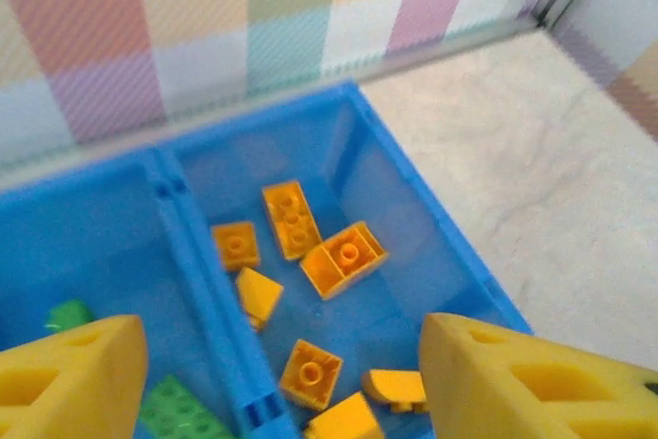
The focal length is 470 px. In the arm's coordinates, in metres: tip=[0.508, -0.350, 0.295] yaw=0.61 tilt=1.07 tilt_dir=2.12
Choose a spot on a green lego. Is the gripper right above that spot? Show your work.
Green lego: pixel (72, 313)
Spot straight below the gripper: (244, 428)
Gap right in the image: about -0.116 m
Gap up in the image: about 0.075 m
Image right, in the arm's axes = (cos(yaw), sin(yaw)) = (cos(0.61), sin(0.61)) = (0.820, 0.573)
Image up, in the arm's axes = (-sin(yaw), cos(yaw)) = (-0.573, 0.820)
Move = gap right * image right + gap up * image up = -0.116 * (0.820, 0.573) + 0.075 * (-0.573, 0.820) = (-0.138, -0.005) m
Target = tip + move = (0.508, -0.350) + (-0.138, -0.005) = (0.370, -0.355) m
Distance to move = sqrt((-0.138)^2 + (-0.005)^2) = 0.138 m
Lined up (within 0.02 m)? 0.138 >= 0.02, so no
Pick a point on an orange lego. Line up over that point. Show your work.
Orange lego: pixel (351, 254)
Spot straight below the gripper: (244, 428)
Gap right in the image: about 0.079 m
Gap up in the image: about 0.123 m
Image right, in the arm's axes = (cos(yaw), sin(yaw)) = (cos(0.61), sin(0.61)) = (0.820, 0.573)
Image up, in the arm's axes = (-sin(yaw), cos(yaw)) = (-0.573, 0.820)
Move = gap right * image right + gap up * image up = 0.079 * (0.820, 0.573) + 0.123 * (-0.573, 0.820) = (-0.006, 0.146) m
Target = tip + move = (0.508, -0.350) + (-0.006, 0.146) = (0.502, -0.204) m
Distance to move = sqrt((-0.006)^2 + 0.146^2) = 0.146 m
Already lined up (within 0.02 m)? 0.146 >= 0.02, so no
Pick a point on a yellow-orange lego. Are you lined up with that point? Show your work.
Yellow-orange lego: pixel (312, 370)
Spot straight below the gripper: (244, 428)
Gap right in the image: about 0.046 m
Gap up in the image: about 0.041 m
Image right, in the arm's axes = (cos(yaw), sin(yaw)) = (cos(0.61), sin(0.61)) = (0.820, 0.573)
Image up, in the arm's axes = (-sin(yaw), cos(yaw)) = (-0.573, 0.820)
Move = gap right * image right + gap up * image up = 0.046 * (0.820, 0.573) + 0.041 * (-0.573, 0.820) = (0.014, 0.060) m
Target = tip + move = (0.508, -0.350) + (0.014, 0.060) = (0.522, -0.290) m
Distance to move = sqrt(0.014^2 + 0.060^2) = 0.062 m
Lined up (within 0.02 m)? 0.062 >= 0.02, so no
